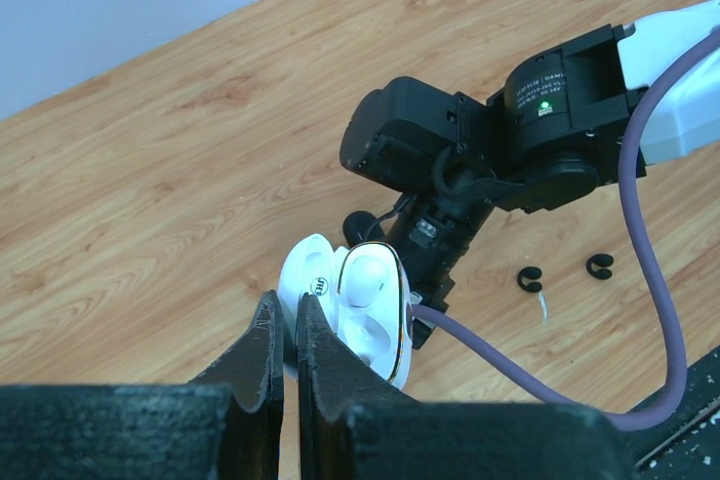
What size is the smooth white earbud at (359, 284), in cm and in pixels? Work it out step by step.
Real size ≈ 1.8 cm
Edges: (348, 301), (378, 259)
Apparent size = sqrt((378 - 348)^2 + (301 - 259)^2) = 52 px
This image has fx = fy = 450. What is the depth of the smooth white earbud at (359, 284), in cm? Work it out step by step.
Depth = focal length * real size / apparent size = 450 * 1.8 / 52 = 15.6 cm
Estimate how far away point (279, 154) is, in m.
0.55
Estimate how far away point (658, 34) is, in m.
0.22
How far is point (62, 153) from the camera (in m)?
0.58
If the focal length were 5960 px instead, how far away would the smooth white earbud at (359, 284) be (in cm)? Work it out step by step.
Depth = focal length * real size / apparent size = 5960 * 1.8 / 52 = 206.3 cm
